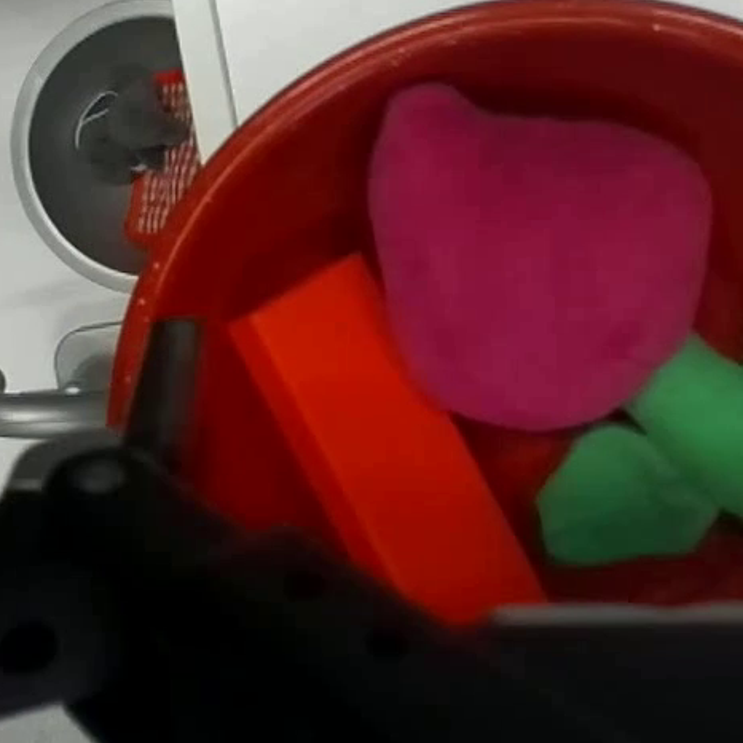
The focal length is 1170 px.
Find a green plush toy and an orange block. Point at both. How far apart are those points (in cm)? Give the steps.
Green plush toy: pixel (729, 436), depth ≈ 21.6 cm
Orange block: pixel (400, 458), depth ≈ 21.9 cm
Difference in the image plane ≈ 6.1 cm
Depth difference = 21.9 - 21.6 = 0.3 cm
Straight-line distance = √(difference in the image plane² + depth difference²) = √(6.1² + 0.3²) = 6.1 cm
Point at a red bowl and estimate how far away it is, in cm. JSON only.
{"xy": [577, 18], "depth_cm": 19.8}
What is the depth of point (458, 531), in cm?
21.8
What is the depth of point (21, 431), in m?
0.52
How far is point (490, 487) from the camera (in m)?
0.23
